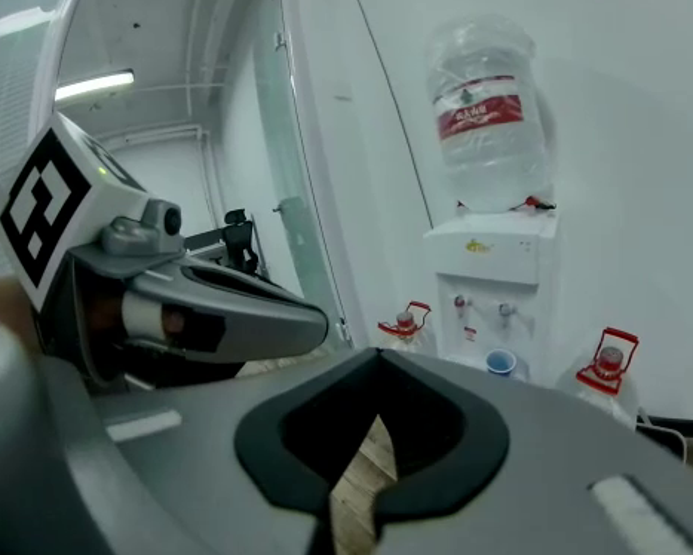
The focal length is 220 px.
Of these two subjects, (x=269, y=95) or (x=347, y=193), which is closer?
(x=347, y=193)

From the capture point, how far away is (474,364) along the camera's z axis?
55.6cm

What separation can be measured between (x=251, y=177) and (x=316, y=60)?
1.952 m

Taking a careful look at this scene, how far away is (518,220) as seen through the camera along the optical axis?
1.241ft

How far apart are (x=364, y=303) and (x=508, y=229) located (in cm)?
73.5

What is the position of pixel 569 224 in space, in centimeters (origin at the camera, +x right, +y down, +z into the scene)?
(57.2, -11.7, 40.3)

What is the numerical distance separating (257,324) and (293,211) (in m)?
1.216

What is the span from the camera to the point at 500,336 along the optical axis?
0.472 metres

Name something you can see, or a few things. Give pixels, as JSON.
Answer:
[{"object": "smooth white wall", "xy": [672, 163]}]

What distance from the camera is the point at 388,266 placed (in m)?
1.044

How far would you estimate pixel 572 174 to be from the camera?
1.153ft

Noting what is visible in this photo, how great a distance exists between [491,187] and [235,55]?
3.338 metres

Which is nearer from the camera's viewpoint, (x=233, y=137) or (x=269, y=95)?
(x=269, y=95)

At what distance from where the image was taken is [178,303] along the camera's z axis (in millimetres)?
84

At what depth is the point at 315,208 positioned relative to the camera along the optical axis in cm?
85.5

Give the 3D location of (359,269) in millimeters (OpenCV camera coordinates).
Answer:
(58, -35, 979)

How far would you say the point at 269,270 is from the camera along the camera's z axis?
10.146 feet

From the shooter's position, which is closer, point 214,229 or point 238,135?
point 238,135
